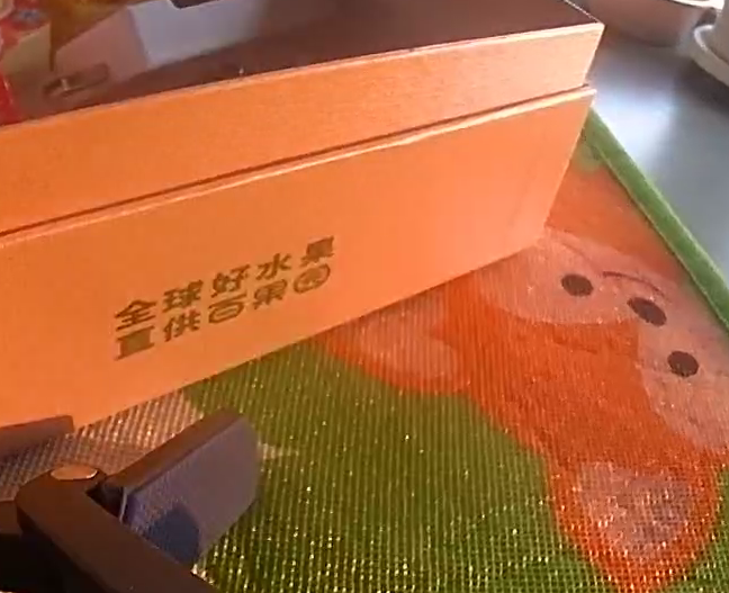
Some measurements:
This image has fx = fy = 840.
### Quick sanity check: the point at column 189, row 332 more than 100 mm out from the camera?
Yes.

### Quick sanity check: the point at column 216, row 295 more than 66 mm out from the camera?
Yes.

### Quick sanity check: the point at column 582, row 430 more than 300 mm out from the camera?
No.

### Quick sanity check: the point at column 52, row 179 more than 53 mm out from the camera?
Yes.

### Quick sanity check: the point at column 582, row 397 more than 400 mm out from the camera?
No.

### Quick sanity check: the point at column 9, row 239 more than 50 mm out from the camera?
Yes.

